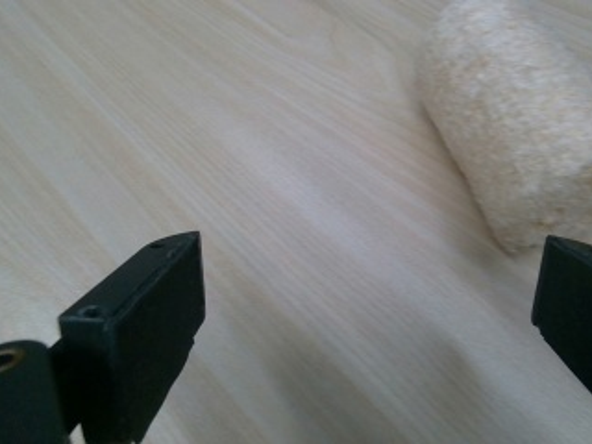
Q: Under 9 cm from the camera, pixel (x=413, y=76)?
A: no
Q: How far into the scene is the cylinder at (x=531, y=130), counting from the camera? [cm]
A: 10.5
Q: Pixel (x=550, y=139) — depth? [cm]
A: 10.2
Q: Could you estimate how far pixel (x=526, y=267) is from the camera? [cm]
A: 13.2
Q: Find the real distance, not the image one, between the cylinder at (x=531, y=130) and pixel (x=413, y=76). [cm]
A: 8.5
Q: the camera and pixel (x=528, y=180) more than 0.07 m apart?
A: yes
